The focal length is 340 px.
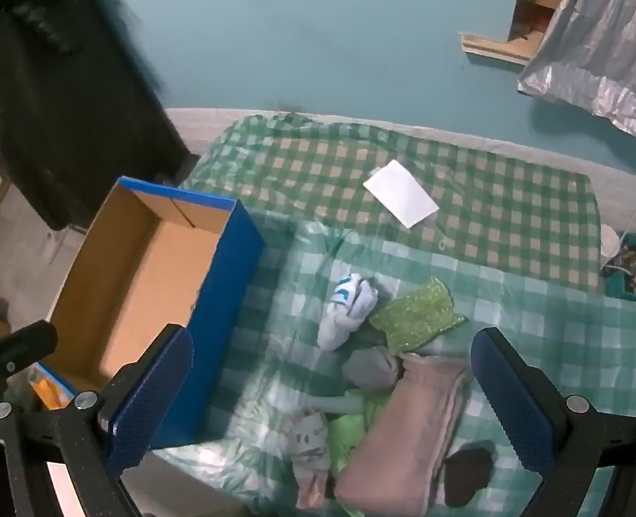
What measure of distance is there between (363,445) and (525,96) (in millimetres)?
828

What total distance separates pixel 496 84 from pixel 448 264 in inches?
21.63

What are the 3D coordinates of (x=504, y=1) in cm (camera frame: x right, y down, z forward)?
(37.5, -51.1, 46.6)

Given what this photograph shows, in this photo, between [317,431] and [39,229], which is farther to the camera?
[39,229]

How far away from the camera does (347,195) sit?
91.1 centimetres

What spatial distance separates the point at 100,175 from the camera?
0.926 m

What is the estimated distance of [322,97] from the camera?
0.905 metres

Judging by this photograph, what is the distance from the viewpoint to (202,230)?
51.4 cm

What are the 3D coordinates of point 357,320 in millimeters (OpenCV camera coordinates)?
(45, 72, 391)

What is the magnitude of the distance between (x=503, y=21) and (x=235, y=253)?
696 millimetres

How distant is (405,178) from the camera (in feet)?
2.864

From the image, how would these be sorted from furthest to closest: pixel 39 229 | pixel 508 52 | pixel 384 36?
pixel 39 229 > pixel 384 36 > pixel 508 52

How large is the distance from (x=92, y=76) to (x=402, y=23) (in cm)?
88.2

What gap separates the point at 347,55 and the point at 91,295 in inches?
29.98

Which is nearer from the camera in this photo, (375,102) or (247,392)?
(247,392)

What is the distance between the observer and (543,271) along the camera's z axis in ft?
2.379

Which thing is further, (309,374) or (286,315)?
(286,315)

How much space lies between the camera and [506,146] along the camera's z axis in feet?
2.728

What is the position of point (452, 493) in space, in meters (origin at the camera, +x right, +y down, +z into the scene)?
(0.143, 0.262, 0.291)

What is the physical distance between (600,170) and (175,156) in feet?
5.040

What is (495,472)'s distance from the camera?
313 millimetres

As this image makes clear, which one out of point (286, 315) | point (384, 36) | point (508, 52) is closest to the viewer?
point (286, 315)

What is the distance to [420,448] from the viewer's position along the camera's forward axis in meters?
0.305
